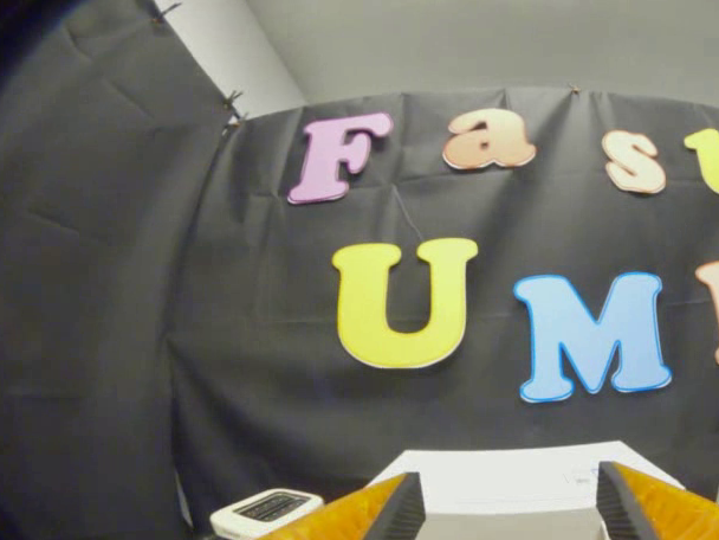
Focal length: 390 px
The actual distance between point x=658, y=114 and the dark panel seen at x=265, y=510 is close to 1.607 metres.
The distance from the camera to the dark panel seen at x=265, y=510 is 0.537 metres.
Seen from the camera, point x=366, y=111 lies further off than point x=506, y=288 by about 0.410 metres.
The straight-line distance between point x=506, y=288 and point x=582, y=27 is 2.132 metres.
